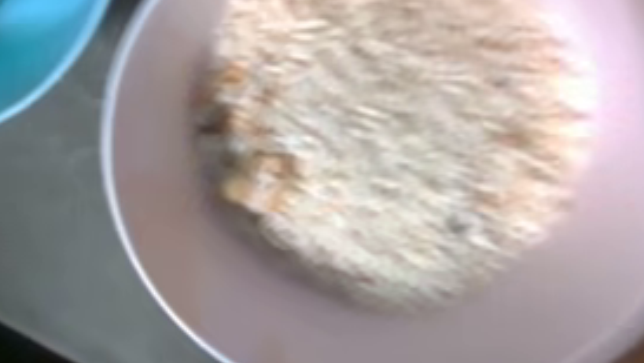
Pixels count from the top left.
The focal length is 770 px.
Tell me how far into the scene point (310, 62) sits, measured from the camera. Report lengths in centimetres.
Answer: 19.1 centimetres
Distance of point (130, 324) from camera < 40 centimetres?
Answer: Yes
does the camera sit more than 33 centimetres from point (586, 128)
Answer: No
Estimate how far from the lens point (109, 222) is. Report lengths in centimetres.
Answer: 22.2 centimetres
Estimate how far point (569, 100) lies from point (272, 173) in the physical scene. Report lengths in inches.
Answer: 2.8 inches
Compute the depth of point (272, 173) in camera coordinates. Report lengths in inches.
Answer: 7.9 inches
